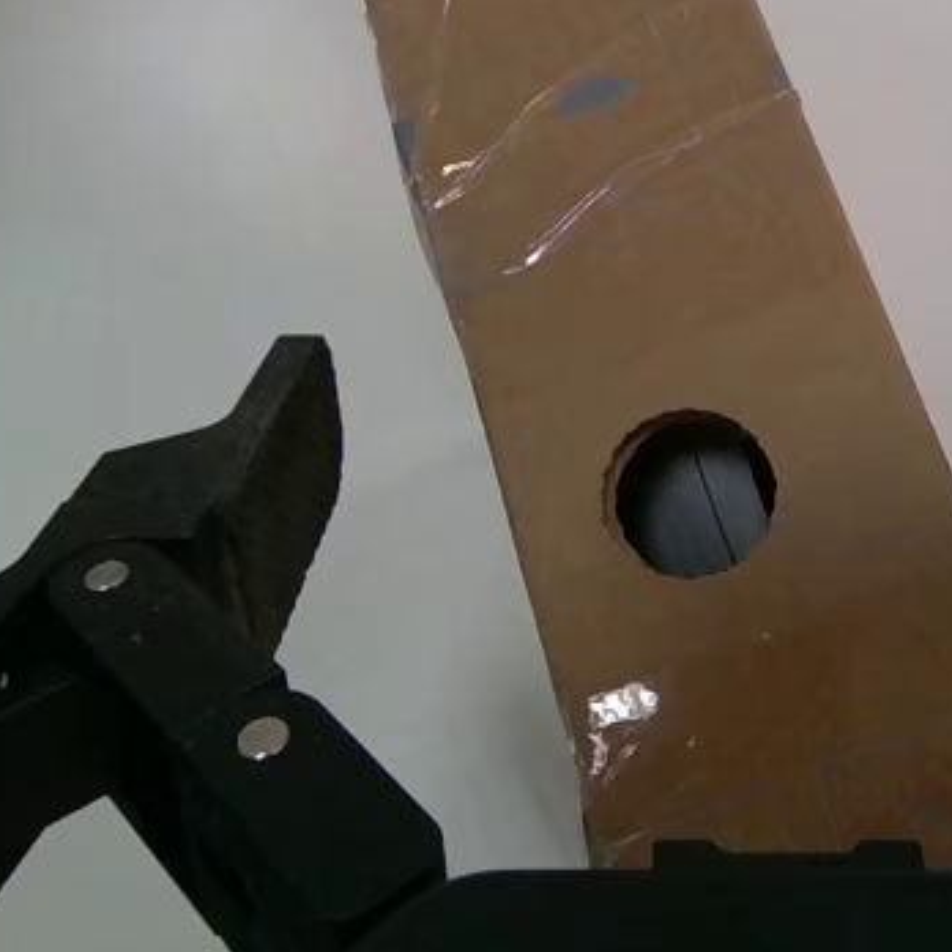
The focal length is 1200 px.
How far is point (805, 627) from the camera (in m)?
0.138
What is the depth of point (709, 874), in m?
0.069
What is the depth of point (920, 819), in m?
0.129
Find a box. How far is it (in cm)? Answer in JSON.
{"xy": [709, 436], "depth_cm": 15.0}
